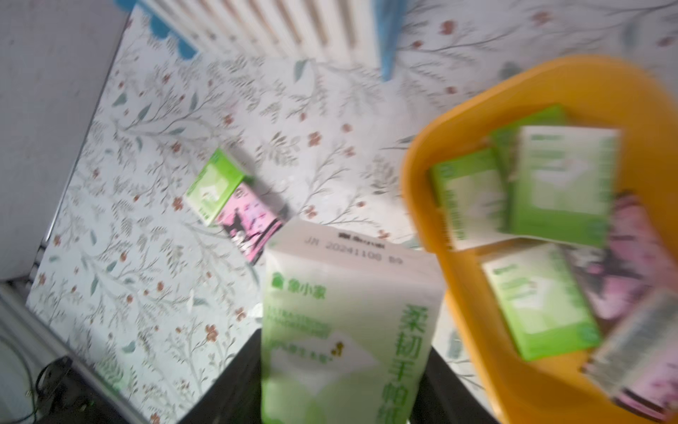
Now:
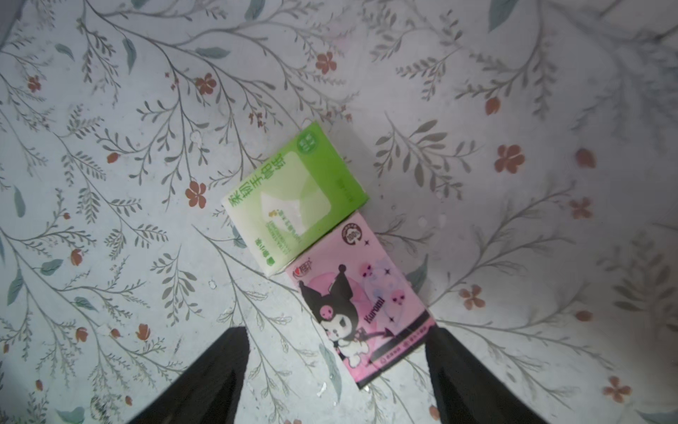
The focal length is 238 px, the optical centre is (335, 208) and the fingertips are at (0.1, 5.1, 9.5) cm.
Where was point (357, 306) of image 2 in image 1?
[244, 224]
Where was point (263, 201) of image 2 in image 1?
[200, 190]
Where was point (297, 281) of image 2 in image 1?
[220, 223]
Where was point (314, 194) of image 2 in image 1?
[220, 180]
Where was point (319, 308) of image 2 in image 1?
[229, 232]
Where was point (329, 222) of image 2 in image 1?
[229, 190]
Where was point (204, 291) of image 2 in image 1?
[187, 253]
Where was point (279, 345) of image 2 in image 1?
[226, 269]
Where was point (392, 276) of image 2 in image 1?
[258, 206]
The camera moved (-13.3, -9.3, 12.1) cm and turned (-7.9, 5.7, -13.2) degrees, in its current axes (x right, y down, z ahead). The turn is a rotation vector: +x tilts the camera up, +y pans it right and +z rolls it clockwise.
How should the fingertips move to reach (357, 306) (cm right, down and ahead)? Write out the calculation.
Match in image 1: (244, 224)
Lens distortion: small
Without the rotation = (244, 224) rotated by (7.9, -5.7, 13.2) degrees = (218, 166)
Parallax in y = 166 - 306 = -140 px
Pixels from centre = 166 - 208 = -42 px
Depth = (focal length × move down - pixels from centre × move ahead) / parallax = (238 × (-9.3) - (-42) × 12.1) / (-140) = (-2213.4 - (-508.2)) / (-140) = -1705.2 / (-140) = 12.2 cm
Right of the camera ≈ 1.1 cm
Down from the camera ≈ 4.7 cm
Offset = (right, down, depth) - fingertips = (1.1, 4.7, 12.2) - (0.1, 5.1, 9.5) = (1.0, -0.4, 2.7) cm
Is that point where the fingertips would close? no
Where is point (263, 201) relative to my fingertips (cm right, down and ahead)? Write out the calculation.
Match in image 1: (200, 190)
Lens distortion: small
Without the rotation = (200, 190) rotated by (7.9, -5.7, 13.2) degrees = (175, 118)
Parallax in x = 175 - 263 = -88 px
Pixels from centre = 175 - 335 = -160 px
Depth = (focal length × move right - pixels from centre × move ahead) / parallax = (238 × (-13.3) - (-160) × 12.1) / (-88) = (-3165.4 - (-1936)) / (-88) = -1229.4 / (-88) = 14.0 cm
Right of the camera = (x - centre x) × depth / focal length = (263 - 335) × 14.0 / 238 = -4.2 cm
Down from the camera = (y - centre y) × depth / focal length = (201 - 208) × 14.0 / 238 = -0.4 cm
Offset = (right, down, depth) - fingertips = (-4.2, -0.4, 14.0) - (0.1, 5.1, 9.5) = (-4.3, -5.5, 4.5) cm
Is that point where the fingertips would close? no
